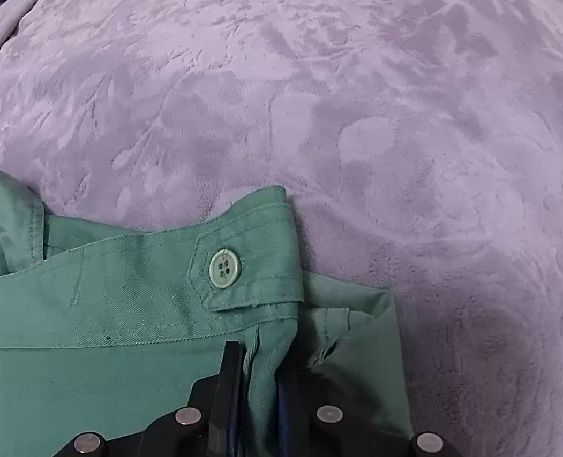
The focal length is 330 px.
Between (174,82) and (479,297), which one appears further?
(174,82)

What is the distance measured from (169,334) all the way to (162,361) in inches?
0.47

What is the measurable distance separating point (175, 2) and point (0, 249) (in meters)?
0.24

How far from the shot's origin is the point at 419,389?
100 millimetres

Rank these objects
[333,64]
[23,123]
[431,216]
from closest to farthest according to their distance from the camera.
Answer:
[431,216], [333,64], [23,123]

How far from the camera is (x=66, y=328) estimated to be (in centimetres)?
13.3

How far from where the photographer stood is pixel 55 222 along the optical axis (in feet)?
0.53

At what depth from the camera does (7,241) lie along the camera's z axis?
0.15 m

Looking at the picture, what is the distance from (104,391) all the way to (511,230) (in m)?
0.19

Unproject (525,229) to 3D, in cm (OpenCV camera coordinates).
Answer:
(9.9, -0.3, 10.7)

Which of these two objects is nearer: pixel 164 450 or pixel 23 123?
pixel 164 450

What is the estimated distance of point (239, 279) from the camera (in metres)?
0.12

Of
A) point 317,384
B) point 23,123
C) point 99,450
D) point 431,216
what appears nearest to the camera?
point 99,450

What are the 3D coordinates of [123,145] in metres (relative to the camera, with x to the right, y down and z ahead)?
(-0.086, -0.048, 0.164)

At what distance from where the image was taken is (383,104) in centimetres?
13.9

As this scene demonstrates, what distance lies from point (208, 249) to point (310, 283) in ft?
0.14

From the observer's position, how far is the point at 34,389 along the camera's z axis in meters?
0.13

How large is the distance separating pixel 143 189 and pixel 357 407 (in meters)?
0.14

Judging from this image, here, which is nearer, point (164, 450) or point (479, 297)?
point (164, 450)

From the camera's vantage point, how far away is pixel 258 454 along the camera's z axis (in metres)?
0.09

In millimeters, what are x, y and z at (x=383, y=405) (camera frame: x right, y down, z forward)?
(34, 57, 93)

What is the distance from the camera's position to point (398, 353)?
0.321ft

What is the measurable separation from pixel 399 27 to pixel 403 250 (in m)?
0.14
